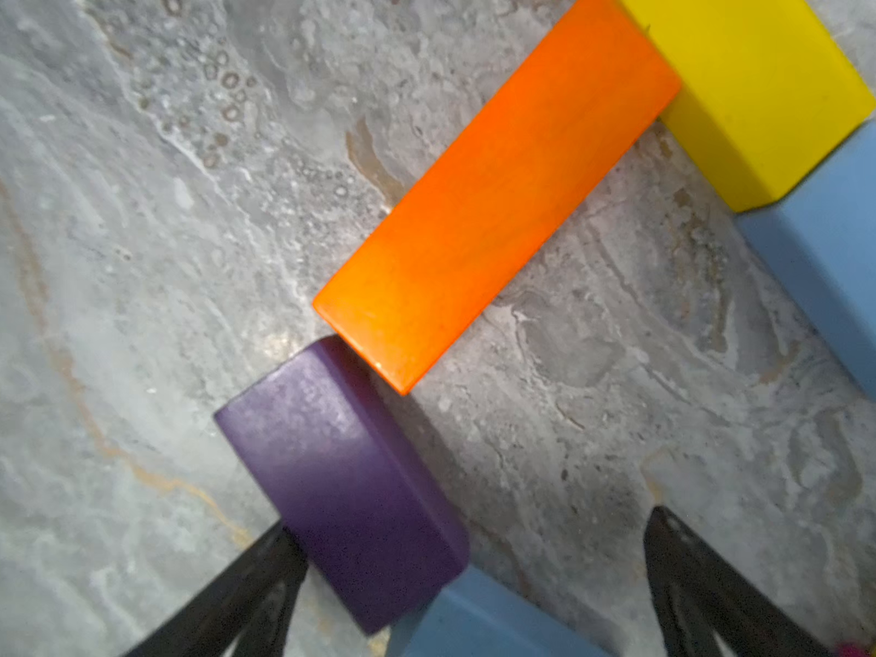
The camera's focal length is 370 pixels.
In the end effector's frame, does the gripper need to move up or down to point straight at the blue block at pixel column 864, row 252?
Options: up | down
up
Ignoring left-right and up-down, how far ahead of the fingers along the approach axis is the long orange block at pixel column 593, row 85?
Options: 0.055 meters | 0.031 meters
0.031 meters
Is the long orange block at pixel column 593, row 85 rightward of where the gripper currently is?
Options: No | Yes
Yes
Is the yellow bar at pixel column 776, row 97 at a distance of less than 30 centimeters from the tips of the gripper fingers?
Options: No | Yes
Yes
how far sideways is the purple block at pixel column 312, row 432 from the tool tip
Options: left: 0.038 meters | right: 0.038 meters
left: 0.038 meters
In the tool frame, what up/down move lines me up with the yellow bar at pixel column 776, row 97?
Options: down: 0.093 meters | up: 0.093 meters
up: 0.093 meters
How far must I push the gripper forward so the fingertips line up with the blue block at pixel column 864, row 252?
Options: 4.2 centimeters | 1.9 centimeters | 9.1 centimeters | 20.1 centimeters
1.9 centimeters
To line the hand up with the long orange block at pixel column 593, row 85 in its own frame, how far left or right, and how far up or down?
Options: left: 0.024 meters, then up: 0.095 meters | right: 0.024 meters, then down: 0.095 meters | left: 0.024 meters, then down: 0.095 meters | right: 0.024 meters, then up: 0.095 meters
right: 0.024 meters, then up: 0.095 meters
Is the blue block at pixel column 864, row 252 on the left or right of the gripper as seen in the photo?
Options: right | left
right
